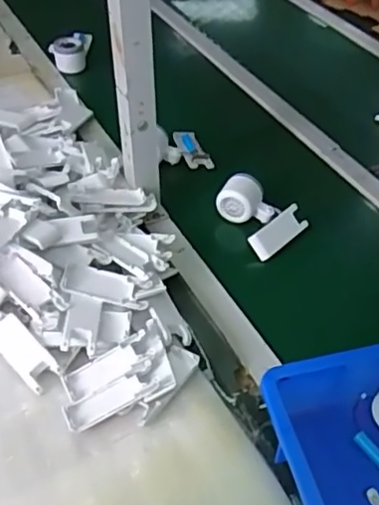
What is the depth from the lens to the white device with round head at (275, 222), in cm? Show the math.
Opposite edges: (230, 177), (288, 243)
Real span parallel to the image plane ≈ 12.8 cm
Span in the image = √((288 − 230)² + (243 − 177)²) = 88 px
Focal length ≈ 600 px
Depth = focal length × real span / span in the image = 600 × 12.8 / 88 = 87.3 cm
